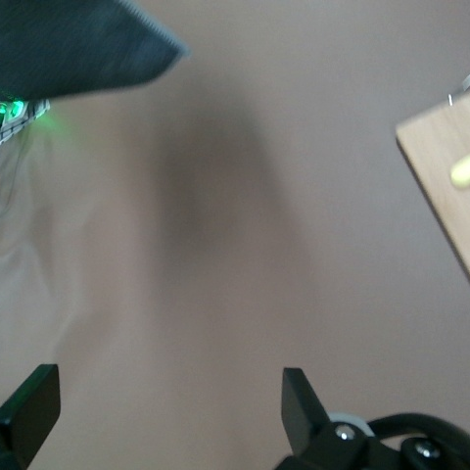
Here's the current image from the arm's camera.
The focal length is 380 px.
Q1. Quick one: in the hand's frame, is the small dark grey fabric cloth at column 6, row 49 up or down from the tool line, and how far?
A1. 18.0 centimetres up

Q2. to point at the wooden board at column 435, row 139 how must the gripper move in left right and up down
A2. 28.4 centimetres to the right, 13.9 centimetres up

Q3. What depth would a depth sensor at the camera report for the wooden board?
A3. 43.0 centimetres

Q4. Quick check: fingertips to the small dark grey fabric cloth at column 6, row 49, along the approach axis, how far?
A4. 12.6 centimetres

